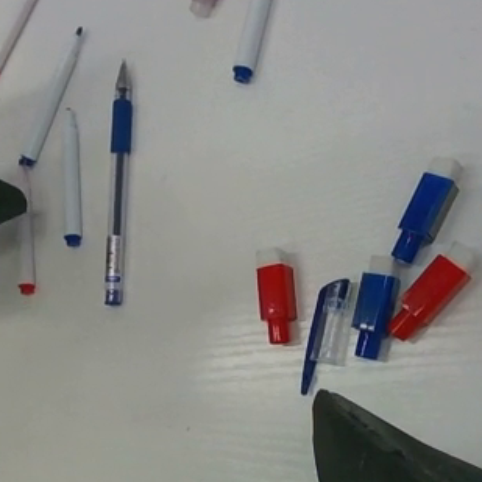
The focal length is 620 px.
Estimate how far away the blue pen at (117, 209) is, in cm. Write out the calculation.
Real size ~ 13.6 cm
Edges: (114, 305), (124, 62)
Size in the image = sqrt((124 - 114)**2 + (305 - 62)**2) = 243 px
Depth = focal length * real size / size in the image = 620 * 13.6 / 243 = 34.7 cm
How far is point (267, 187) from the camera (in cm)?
28.4
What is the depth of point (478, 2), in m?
0.235
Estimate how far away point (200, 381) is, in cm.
29.5
